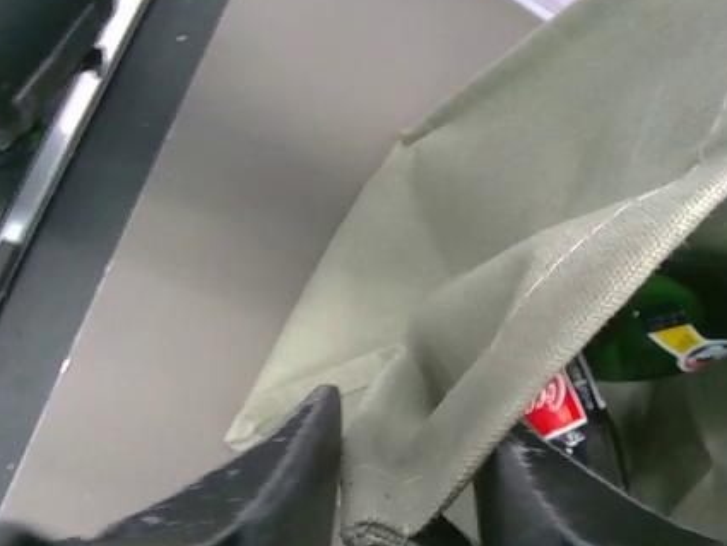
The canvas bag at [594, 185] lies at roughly 20.9 centimeters from the camera.
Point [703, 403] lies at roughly 38.3 centimeters from the camera.
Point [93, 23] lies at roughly 25.4 centimeters from the camera.
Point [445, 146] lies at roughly 33.5 centimeters from the camera.
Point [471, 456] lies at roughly 10.8 centimeters from the camera.
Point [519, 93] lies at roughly 28.2 centimeters from the camera.
